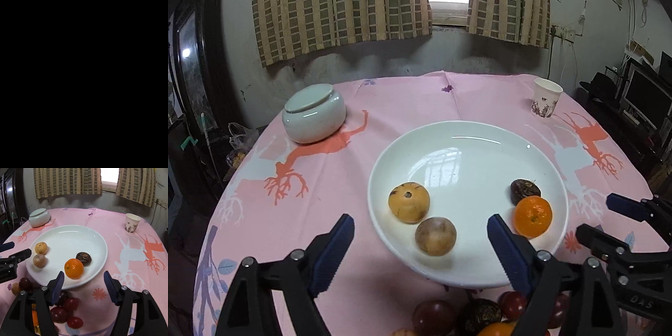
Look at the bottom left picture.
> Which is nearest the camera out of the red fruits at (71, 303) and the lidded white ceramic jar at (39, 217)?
red fruits
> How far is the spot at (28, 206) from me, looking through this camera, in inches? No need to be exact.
40
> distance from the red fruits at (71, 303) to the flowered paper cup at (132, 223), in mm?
350
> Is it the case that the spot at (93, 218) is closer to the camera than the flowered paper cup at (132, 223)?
no
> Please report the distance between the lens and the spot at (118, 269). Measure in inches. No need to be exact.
8
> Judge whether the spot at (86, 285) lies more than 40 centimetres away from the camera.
no
